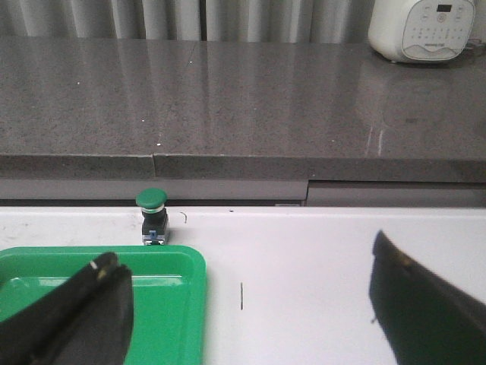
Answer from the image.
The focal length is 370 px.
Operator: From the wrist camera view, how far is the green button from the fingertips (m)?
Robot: 0.372 meters
